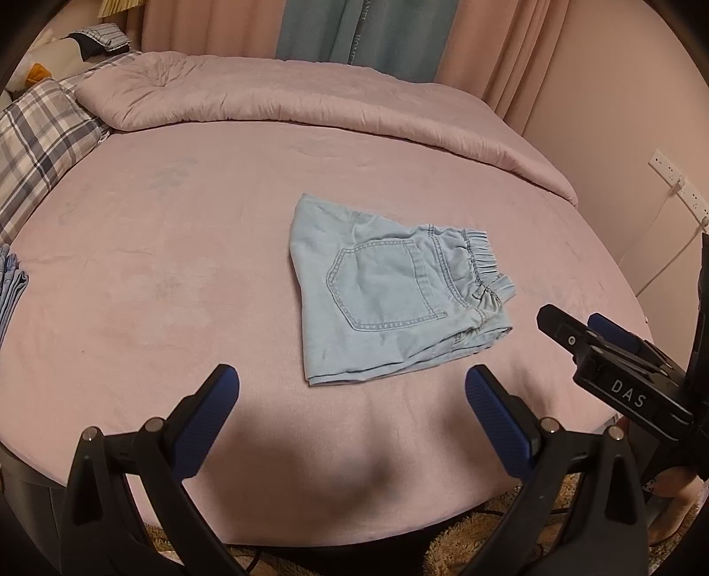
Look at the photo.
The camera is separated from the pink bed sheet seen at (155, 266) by 25.6cm.
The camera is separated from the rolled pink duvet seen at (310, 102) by 54.1cm.
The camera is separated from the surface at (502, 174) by 65.8cm.
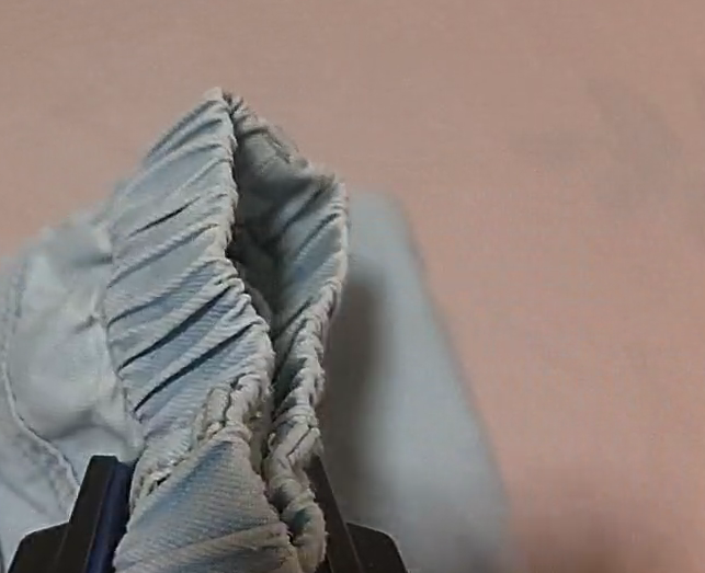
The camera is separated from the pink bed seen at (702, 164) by 22.0cm.
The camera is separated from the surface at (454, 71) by 27.1cm.
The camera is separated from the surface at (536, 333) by 19.8cm.
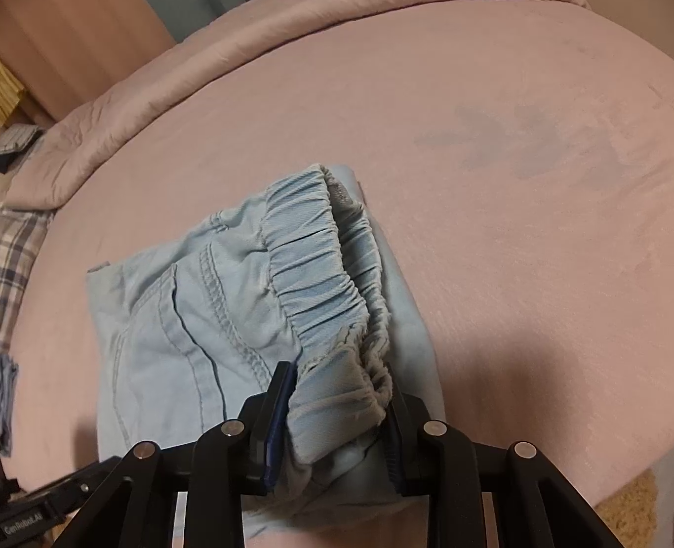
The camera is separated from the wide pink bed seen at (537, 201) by 14.1cm.
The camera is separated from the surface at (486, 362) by 11.4cm.
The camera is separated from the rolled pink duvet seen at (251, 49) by 46.1cm.
